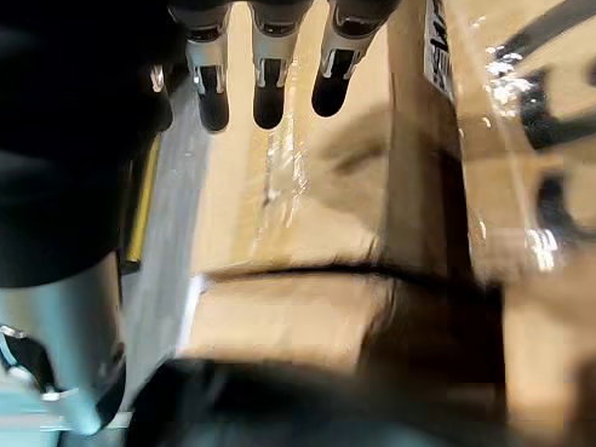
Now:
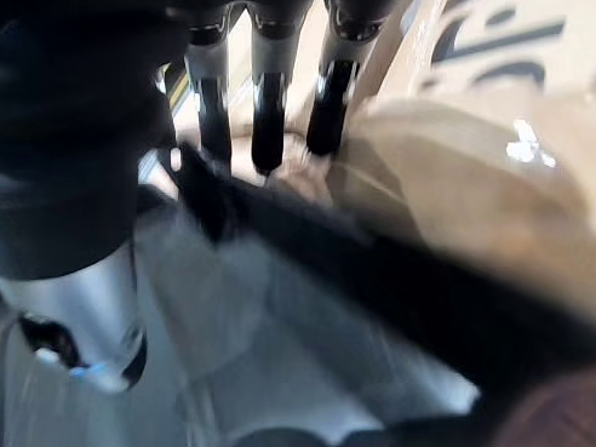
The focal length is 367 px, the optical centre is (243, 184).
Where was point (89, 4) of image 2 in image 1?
on the gripper
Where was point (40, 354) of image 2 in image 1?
on the gripper
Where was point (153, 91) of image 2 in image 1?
on the gripper
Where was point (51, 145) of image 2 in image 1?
on the gripper
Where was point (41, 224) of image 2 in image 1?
on the gripper
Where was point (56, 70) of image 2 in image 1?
on the gripper
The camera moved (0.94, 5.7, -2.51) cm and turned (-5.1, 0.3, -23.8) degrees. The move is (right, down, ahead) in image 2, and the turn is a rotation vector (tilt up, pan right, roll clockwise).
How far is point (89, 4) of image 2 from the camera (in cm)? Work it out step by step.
Same point in image 1: it moves with the camera, so can't triangulate
Estimated depth: about 4.8 cm
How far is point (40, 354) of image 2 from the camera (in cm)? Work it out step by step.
Same point in image 1: it moves with the camera, so can't triangulate
Estimated depth: about 7.9 cm
